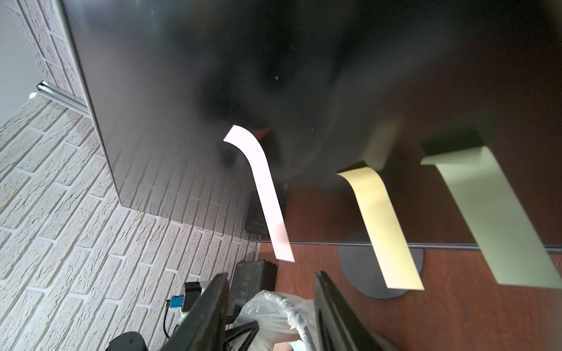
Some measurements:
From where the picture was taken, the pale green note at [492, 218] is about 90 mm away.
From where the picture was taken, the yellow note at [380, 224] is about 120 mm away.
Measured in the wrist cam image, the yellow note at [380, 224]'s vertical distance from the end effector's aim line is 7 mm up.
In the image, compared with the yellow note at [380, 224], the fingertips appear lower.
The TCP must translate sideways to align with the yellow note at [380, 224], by 66 mm to the right.
